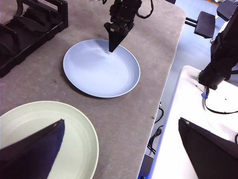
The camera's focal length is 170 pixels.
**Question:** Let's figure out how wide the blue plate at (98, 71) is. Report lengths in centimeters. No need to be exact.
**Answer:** The blue plate at (98, 71): about 20cm.

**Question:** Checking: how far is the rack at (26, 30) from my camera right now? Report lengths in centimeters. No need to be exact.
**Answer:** Around 47cm.

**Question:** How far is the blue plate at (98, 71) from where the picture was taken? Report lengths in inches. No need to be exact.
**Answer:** 18in from the camera.

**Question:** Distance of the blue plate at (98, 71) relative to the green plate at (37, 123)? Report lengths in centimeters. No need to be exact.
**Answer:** It comes to 20cm.

